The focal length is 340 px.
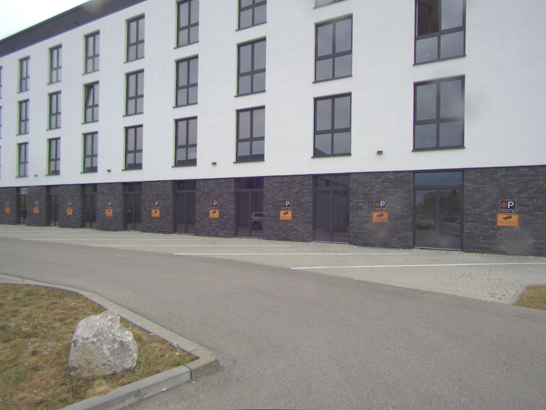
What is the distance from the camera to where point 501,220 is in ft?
38.0

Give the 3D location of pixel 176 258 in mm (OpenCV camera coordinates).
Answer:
(-2671, 1427, 9246)

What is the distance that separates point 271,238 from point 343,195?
367 cm

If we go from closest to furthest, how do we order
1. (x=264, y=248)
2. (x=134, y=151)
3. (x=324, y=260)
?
1. (x=324, y=260)
2. (x=264, y=248)
3. (x=134, y=151)

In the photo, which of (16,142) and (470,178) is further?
(16,142)

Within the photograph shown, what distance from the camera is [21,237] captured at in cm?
1403

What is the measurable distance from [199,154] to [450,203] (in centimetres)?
1188

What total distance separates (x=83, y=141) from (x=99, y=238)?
37.0ft

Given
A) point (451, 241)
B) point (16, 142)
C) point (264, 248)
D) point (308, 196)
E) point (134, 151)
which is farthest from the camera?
point (16, 142)

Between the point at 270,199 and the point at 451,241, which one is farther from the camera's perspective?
the point at 270,199

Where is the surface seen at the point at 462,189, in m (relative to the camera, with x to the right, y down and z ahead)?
(6.79, -0.54, 12.15)

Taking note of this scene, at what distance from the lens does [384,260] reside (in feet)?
29.7

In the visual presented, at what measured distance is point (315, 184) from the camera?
49.5ft

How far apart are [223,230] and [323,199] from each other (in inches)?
208

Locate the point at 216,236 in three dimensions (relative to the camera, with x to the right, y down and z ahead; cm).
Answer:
(-270, 143, 1598)

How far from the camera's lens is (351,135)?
14.0 metres

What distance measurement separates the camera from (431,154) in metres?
12.6

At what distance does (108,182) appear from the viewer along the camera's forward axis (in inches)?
824

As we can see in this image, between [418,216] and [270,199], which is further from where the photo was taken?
[270,199]

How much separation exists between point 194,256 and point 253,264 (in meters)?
2.11

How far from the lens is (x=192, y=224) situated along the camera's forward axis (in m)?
18.3

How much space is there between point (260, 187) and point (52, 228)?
42.5 feet

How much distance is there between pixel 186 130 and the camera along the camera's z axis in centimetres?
1834
